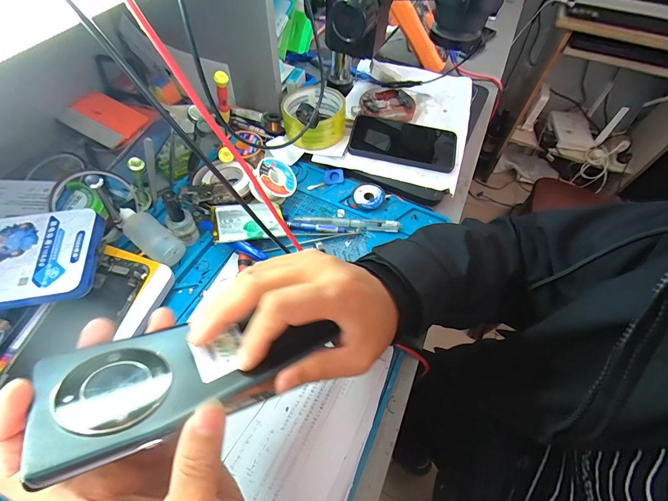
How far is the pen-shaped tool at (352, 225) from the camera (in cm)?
40.9
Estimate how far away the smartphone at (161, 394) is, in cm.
19.6
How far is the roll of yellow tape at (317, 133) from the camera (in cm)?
45.9
